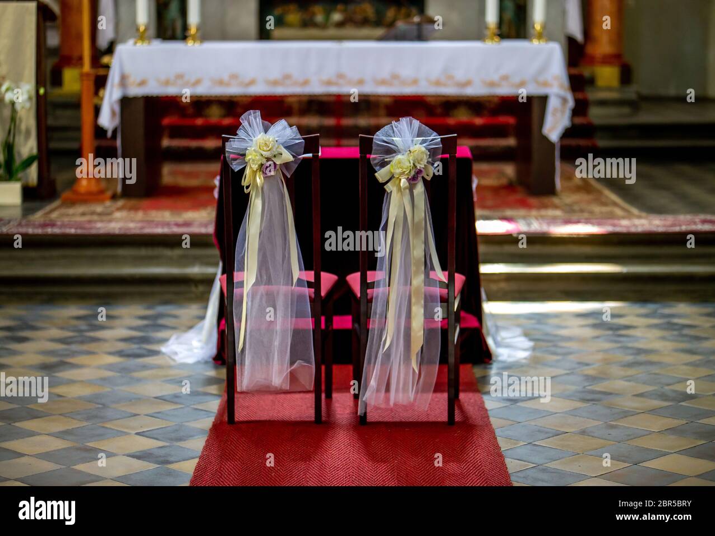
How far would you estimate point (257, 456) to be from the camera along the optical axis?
12.0 ft

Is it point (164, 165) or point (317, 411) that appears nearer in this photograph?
point (317, 411)

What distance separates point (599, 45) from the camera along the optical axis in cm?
1139

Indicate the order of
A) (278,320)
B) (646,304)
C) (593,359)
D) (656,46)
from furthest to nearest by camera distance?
1. (656,46)
2. (646,304)
3. (593,359)
4. (278,320)

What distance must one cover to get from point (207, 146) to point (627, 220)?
4.25m

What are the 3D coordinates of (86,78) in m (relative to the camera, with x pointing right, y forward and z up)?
(-2.02, 7.64, 1.41)

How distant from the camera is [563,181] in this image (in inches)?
336

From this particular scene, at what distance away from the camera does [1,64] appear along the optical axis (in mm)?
7626

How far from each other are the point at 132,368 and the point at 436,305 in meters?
1.54

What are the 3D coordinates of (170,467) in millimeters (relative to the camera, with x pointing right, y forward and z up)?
(-652, 3573, -696)

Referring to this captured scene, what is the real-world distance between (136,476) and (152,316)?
2272mm

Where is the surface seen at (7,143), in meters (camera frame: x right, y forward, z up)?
(-2.58, 7.55, 0.92)

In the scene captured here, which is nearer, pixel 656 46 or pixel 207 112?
pixel 207 112

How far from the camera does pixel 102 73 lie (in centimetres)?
921

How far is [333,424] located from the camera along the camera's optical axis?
4.02m

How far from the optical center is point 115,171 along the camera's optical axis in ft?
27.2

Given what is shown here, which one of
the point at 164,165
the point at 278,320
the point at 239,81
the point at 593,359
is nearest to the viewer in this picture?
the point at 278,320

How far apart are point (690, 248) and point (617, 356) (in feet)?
5.40

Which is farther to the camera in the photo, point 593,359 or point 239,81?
point 239,81

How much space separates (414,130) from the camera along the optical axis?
394 cm

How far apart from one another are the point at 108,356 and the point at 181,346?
36 cm

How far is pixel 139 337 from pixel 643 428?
2.59 m

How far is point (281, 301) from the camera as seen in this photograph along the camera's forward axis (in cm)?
401
